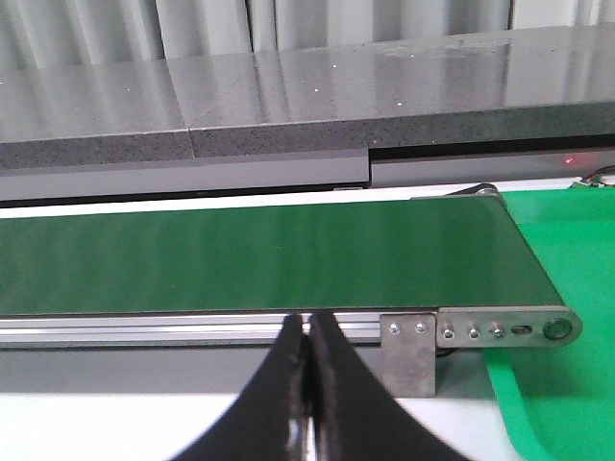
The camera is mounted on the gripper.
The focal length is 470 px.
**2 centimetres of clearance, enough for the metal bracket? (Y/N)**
N

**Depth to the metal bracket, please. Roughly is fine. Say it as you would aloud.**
thirty centimetres

